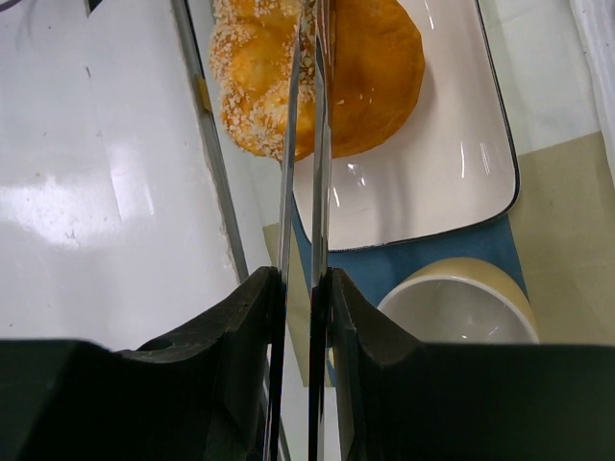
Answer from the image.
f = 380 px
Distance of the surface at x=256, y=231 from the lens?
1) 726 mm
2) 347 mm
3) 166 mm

2

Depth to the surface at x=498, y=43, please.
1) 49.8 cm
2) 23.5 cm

2

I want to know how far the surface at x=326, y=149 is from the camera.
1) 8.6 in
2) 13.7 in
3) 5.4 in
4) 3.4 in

3

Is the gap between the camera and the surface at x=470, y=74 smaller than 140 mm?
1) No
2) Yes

1

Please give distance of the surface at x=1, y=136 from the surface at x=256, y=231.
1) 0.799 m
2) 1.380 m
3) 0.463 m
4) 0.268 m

3

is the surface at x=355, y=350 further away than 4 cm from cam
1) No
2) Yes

2

